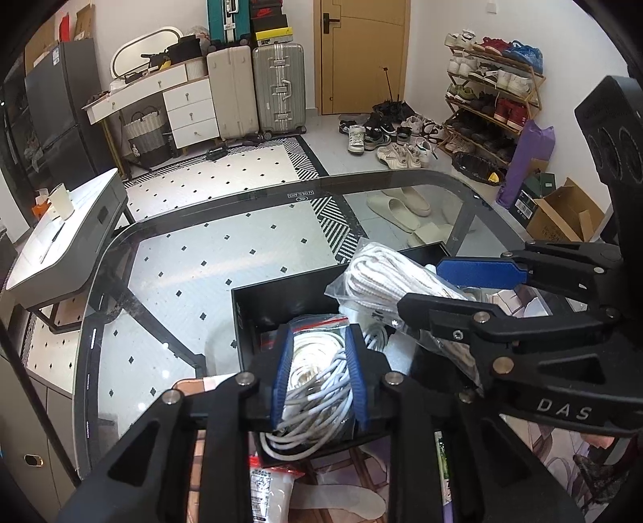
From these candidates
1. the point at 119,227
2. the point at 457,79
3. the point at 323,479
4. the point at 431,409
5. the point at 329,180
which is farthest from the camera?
the point at 457,79

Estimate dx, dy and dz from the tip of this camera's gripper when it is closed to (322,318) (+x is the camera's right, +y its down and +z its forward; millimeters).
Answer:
(3, 7, 69)

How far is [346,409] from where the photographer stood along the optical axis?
0.115 metres

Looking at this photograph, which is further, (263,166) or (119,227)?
(263,166)

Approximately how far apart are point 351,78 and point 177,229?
2.246m

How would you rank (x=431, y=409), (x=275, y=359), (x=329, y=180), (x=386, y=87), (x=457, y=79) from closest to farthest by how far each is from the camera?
(x=431, y=409) < (x=275, y=359) < (x=329, y=180) < (x=457, y=79) < (x=386, y=87)

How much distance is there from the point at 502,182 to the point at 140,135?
7.265 feet

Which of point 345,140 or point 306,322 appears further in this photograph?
point 345,140

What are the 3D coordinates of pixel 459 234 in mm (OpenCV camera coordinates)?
(295, -69, 460)

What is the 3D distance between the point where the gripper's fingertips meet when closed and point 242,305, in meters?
0.064

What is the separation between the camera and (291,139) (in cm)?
158.0

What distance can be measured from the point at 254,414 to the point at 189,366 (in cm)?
17.8

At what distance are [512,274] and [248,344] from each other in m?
0.174

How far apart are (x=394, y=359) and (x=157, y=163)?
205.5cm

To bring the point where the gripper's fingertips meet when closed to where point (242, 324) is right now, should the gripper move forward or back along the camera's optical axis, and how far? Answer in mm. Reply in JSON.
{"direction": "forward", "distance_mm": 23}

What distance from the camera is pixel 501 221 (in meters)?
0.342

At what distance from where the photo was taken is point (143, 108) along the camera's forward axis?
120.7 centimetres

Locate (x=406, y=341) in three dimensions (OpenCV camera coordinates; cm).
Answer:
(5.8, 5.0, 15.4)

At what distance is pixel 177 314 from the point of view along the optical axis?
23.5 cm

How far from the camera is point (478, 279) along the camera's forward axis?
13.5 cm

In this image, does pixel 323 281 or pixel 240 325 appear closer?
pixel 240 325

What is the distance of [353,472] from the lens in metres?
0.136

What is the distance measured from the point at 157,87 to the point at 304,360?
6.082 feet

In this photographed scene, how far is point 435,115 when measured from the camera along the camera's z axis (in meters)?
1.734

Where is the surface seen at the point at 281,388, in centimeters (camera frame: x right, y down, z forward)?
(-1.3, 4.1, 7.6)

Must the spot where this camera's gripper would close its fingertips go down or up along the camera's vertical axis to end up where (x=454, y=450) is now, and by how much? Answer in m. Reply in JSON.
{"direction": "down", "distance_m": 0.017}

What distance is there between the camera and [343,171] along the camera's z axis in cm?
126.7
